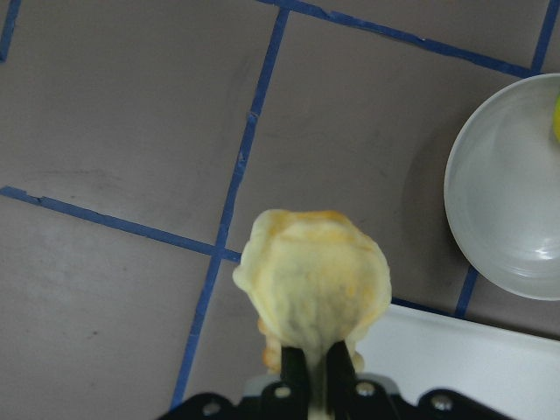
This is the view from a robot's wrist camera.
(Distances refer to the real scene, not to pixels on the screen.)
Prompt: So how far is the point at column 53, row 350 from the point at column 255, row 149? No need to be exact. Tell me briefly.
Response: About 11in.

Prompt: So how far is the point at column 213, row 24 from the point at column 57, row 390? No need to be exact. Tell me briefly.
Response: About 15in.

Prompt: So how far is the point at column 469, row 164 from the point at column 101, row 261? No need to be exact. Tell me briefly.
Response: About 14in.

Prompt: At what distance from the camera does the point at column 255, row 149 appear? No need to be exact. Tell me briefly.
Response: About 15in from the camera.

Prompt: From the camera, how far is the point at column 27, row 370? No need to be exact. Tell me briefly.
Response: 16in.

